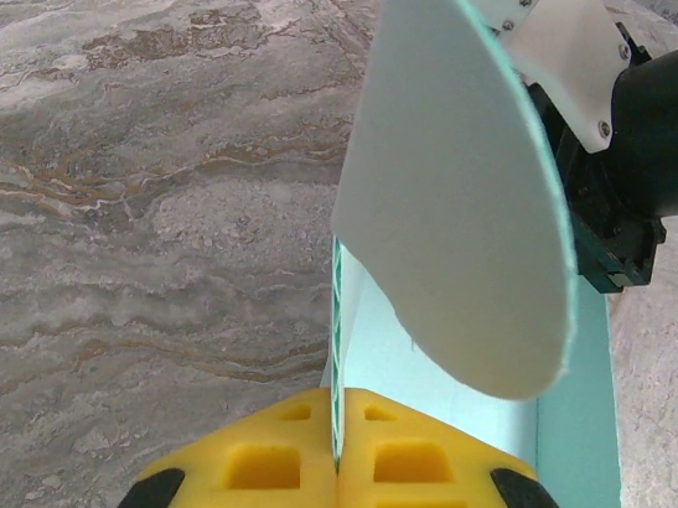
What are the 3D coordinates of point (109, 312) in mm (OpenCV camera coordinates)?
(-92, 24, 193)

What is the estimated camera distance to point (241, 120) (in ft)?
0.877

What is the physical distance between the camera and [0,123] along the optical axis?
224 mm

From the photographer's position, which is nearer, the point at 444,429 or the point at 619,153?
the point at 444,429

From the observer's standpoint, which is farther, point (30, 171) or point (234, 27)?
point (234, 27)

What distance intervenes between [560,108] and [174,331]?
16.5 centimetres

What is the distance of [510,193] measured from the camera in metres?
0.060

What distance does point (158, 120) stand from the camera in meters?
0.251

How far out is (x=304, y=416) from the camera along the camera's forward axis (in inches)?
3.19

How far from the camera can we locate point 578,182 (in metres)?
0.162

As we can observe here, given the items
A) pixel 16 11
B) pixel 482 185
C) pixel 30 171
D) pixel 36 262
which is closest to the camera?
pixel 482 185

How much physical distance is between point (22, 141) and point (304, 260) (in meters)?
0.144

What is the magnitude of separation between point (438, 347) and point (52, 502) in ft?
0.481

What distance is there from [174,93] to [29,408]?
0.173m

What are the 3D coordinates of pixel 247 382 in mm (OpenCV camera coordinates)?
(-37, 51, 195)

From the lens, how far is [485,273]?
0.070 metres

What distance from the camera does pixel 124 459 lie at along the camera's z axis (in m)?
0.169

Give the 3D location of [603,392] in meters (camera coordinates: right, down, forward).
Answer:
(0.106, 0.055, 0.197)

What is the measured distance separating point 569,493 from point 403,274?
16.3cm

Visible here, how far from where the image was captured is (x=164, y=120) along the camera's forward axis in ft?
0.827

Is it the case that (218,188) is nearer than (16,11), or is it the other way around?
(218,188)

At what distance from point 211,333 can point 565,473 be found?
0.154m

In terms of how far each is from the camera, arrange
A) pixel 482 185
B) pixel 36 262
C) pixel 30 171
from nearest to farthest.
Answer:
pixel 482 185
pixel 36 262
pixel 30 171
